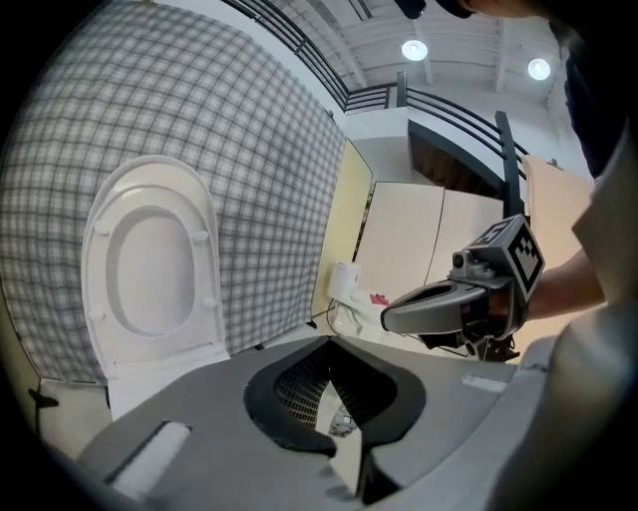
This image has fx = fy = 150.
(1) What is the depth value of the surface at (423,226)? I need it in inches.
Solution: Approx. 57.3 in
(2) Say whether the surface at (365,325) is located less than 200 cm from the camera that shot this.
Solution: Yes
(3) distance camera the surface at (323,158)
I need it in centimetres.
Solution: Approx. 85.1 cm
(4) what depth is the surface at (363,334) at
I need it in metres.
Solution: Approx. 1.194 m
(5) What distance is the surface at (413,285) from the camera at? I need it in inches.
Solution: Approx. 57.2 in
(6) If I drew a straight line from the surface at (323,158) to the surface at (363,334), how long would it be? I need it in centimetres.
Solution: Approx. 138.9 cm
